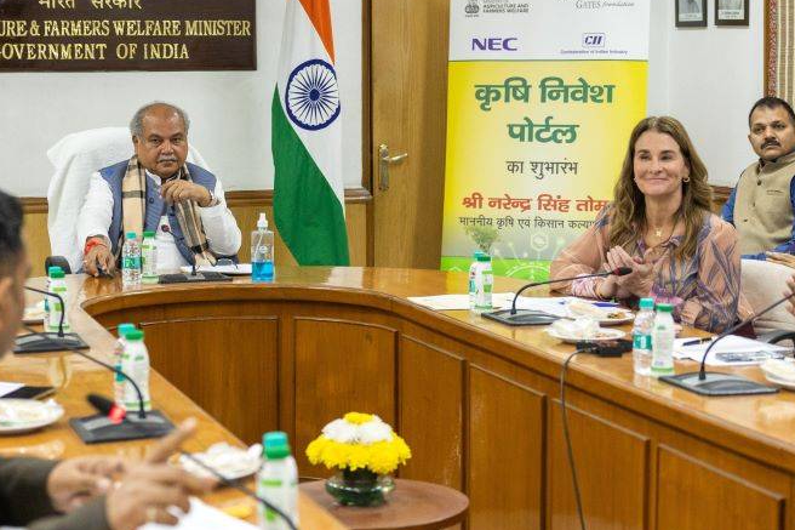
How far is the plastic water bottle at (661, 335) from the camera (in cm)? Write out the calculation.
Edges: (663, 302), (662, 376)
Actual size across the line of sight: about 17.9 cm
Size in the image = sqrt((663 - 662)^2 + (376 - 302)^2) = 74 px
Focal length: about 1430 px
Depth = focal length * actual size / size in the image = 1430 * 17.9 / 74 = 345.9 cm
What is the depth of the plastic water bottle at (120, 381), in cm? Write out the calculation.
Edges: (123, 323), (124, 406)
Actual size across the line of sight: about 18.5 cm
Size in the image = sqrt((124 - 123)^2 + (406 - 323)^2) = 83 px
Depth = focal length * actual size / size in the image = 1430 * 18.5 / 83 = 318.7 cm
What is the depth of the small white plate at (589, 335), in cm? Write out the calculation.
Edges: (546, 327), (622, 338)
Actual size across the line of sight: about 21.0 cm
Size in the image = sqrt((622 - 546)^2 + (338 - 327)^2) = 77 px
Depth = focal length * actual size / size in the image = 1430 * 21.0 / 77 = 390.0 cm
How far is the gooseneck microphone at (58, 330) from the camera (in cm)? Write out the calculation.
Edges: (13, 348), (89, 348)
Actual size across the line of sight: about 20.5 cm
Size in the image = 89 - 13 = 76 px
Depth = focal length * actual size / size in the image = 1430 * 20.5 / 76 = 385.7 cm
